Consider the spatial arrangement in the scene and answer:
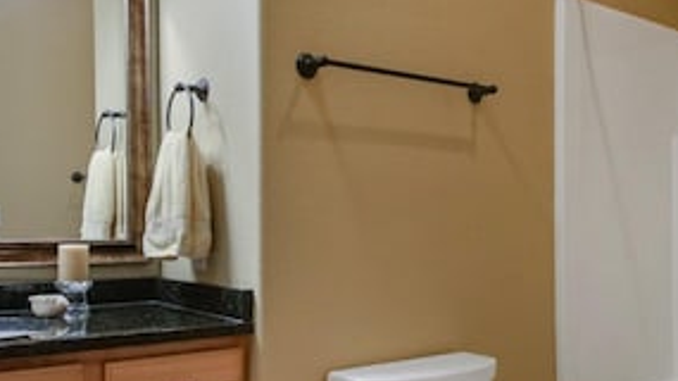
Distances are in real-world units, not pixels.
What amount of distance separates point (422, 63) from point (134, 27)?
844 mm

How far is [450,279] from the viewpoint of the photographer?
6.55 ft

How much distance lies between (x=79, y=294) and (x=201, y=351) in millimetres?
456

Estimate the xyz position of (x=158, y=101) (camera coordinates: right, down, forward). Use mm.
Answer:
(-532, -259, 2117)

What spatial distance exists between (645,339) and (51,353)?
1956 millimetres

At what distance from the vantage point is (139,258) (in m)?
2.07

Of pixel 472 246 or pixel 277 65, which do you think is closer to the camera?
pixel 277 65

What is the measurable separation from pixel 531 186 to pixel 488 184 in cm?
19

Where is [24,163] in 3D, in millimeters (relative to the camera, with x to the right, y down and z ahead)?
(-857, -72, 1953)

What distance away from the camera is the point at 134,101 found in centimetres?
209

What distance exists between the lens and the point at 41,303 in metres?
1.74

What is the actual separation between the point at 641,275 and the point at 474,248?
0.80m

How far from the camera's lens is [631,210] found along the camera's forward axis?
97.5 inches

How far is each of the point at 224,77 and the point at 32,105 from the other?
1.91ft

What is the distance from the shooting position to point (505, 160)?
214 centimetres

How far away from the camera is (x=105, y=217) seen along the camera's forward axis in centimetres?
204

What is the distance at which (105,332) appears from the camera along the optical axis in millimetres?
1528

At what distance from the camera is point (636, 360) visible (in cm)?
243

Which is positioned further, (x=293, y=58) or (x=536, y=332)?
(x=536, y=332)

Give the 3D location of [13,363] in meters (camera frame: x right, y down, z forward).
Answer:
(-0.64, 0.34, 1.39)

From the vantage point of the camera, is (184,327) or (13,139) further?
(13,139)
